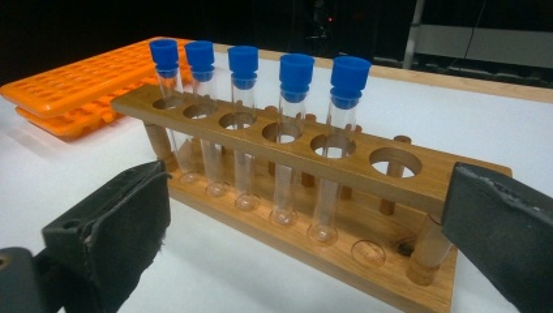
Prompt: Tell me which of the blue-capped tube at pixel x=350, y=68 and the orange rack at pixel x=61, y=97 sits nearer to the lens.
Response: the blue-capped tube

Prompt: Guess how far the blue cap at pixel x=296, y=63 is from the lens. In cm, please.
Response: approximately 13 centimetres

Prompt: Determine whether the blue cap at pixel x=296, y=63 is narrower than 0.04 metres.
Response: yes

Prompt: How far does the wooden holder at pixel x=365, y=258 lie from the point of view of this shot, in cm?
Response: approximately 17 centimetres

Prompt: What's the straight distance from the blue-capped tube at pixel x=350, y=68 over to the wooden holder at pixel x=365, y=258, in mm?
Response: approximately 114 millimetres

